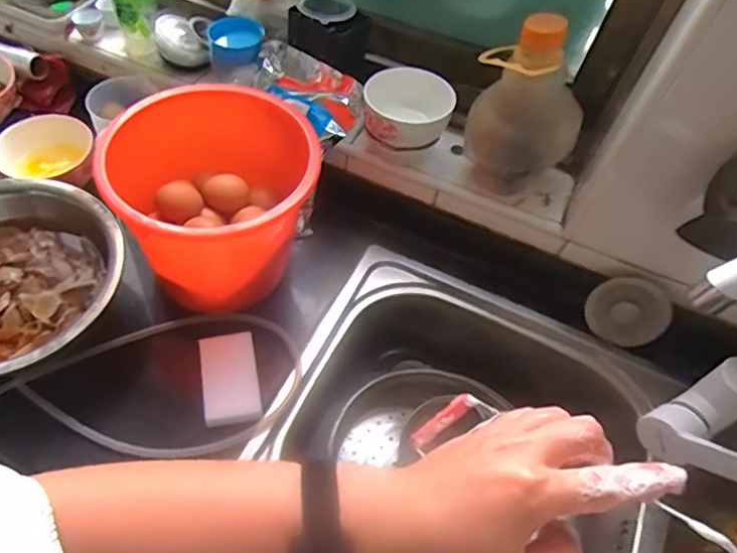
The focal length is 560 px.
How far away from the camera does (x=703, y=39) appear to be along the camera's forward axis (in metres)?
0.509

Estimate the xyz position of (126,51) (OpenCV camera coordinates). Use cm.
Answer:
(-37.9, -35.0, 84.7)

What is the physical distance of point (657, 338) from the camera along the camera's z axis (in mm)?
725

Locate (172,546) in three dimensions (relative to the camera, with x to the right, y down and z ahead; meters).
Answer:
(-0.106, 0.145, 0.288)

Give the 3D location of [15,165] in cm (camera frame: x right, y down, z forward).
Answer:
(-51.7, -16.3, 77.1)

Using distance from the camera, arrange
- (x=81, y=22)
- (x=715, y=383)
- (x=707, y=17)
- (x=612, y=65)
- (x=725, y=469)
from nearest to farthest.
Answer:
(x=707, y=17) → (x=725, y=469) → (x=715, y=383) → (x=612, y=65) → (x=81, y=22)

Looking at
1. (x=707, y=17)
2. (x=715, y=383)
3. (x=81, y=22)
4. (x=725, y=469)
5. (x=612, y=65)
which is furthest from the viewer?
(x=81, y=22)

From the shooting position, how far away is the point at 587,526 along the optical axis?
2.154ft

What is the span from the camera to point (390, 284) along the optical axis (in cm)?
75.3

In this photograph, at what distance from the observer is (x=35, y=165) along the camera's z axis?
0.775 m

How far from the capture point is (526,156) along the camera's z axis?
0.659 meters

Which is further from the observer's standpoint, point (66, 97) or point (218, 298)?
point (66, 97)

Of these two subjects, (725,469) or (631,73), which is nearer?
(725,469)

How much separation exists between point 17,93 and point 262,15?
42.2cm

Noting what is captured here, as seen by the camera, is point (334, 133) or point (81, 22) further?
point (81, 22)

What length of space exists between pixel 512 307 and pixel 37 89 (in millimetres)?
799

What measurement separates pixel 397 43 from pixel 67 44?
510 millimetres

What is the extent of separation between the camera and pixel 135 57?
84.6cm

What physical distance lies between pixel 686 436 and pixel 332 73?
55.5cm

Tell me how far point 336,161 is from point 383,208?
3.99 inches

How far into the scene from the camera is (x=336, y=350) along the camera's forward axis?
70.1cm

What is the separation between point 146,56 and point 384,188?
1.381 feet

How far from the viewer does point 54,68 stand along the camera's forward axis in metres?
0.849
